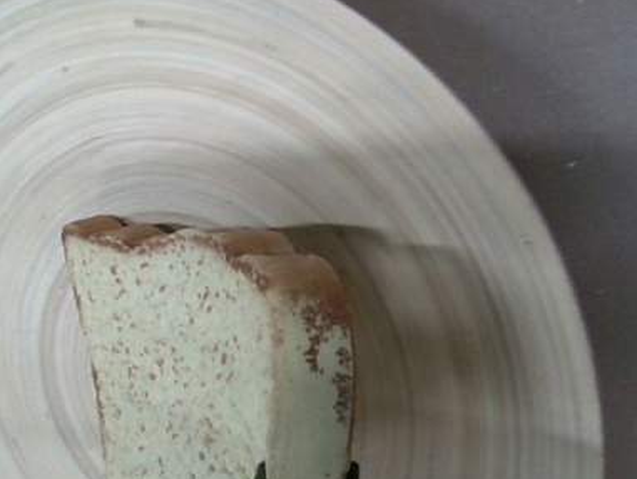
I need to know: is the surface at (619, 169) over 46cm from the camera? No.
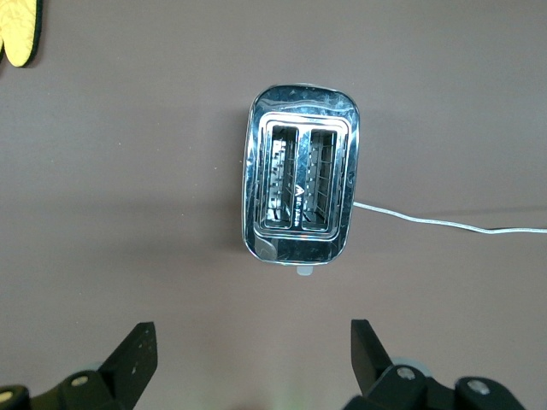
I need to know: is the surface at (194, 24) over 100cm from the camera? No.
